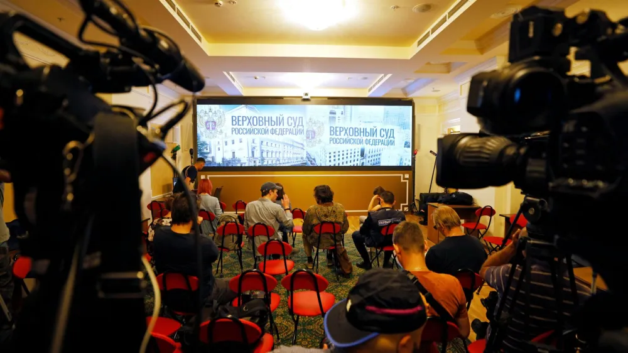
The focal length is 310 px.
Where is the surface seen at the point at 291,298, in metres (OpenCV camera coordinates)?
(-0.15, 0.84, 2.11)

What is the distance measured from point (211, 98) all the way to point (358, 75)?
3505mm

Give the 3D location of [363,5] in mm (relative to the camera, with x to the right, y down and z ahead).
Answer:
(525, -1799, 3219)

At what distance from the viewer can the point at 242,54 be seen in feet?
14.0

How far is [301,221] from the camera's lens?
6.51m

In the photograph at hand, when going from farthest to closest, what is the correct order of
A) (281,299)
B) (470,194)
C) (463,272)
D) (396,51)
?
(470,194)
(396,51)
(281,299)
(463,272)

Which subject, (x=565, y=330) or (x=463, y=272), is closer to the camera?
(x=565, y=330)

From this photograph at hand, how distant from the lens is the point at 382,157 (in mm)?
7641

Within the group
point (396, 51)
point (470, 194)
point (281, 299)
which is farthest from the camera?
point (470, 194)

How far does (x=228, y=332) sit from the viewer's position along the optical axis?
153cm

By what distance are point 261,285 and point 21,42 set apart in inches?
141

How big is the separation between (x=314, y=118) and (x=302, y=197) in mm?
1957

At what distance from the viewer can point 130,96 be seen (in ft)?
16.8

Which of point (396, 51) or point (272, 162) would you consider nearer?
point (396, 51)

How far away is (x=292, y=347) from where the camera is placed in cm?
108

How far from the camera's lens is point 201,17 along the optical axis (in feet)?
11.5

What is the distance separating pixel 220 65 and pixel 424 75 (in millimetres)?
3548

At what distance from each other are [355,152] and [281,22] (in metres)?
4.38

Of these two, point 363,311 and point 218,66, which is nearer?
point 363,311

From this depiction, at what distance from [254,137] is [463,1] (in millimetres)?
5387

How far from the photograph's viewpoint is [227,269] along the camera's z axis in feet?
12.6

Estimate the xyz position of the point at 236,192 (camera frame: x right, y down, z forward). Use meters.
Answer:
(-1.88, 0.39, 7.44)

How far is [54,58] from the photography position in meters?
3.60
